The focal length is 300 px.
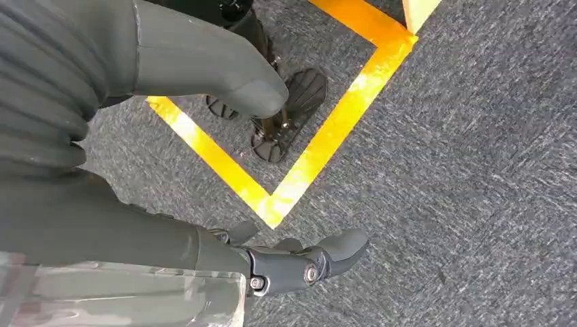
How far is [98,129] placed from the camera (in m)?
1.024

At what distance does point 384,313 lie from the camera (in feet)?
2.025

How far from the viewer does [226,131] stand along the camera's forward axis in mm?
802

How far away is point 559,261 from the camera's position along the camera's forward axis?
19.77 inches

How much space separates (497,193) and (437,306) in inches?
9.75

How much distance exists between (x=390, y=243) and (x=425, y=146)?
0.213m

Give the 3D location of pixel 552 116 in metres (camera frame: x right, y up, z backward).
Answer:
(0.462, 0.087, -0.510)

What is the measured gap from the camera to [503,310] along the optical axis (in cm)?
53.2

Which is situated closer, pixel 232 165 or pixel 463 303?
pixel 463 303

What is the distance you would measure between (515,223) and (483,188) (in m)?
0.080

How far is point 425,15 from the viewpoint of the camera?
0.584 meters

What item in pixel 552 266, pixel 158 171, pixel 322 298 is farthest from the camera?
pixel 158 171

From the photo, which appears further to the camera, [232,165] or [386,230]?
[232,165]

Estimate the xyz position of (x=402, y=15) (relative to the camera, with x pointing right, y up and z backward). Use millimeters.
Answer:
(241, 319, -620)

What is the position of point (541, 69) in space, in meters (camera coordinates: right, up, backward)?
(0.449, 0.170, -0.518)

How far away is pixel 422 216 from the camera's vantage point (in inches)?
23.36

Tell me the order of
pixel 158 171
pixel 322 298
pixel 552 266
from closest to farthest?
pixel 552 266 → pixel 322 298 → pixel 158 171

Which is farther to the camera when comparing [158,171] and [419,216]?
[158,171]

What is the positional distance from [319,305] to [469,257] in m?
0.334

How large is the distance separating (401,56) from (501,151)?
267 mm

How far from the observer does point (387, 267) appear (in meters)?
0.618

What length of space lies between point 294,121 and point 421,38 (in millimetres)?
321

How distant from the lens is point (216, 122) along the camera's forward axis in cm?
81.8
